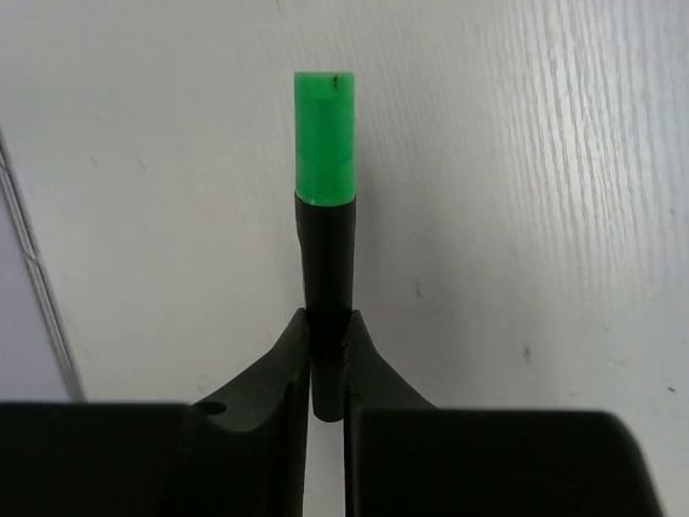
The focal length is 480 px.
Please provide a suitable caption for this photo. A black gripper holds a slender black object with a bright green end above a pale, scuffed surface.
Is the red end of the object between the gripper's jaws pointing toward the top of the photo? The end pointing toward the top of the photo is bright green, not red.
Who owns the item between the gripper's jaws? The photo cannot show that.
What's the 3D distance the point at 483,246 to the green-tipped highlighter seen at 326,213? Just about 0.139 m.
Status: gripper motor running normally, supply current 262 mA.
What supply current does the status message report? 262 mA.
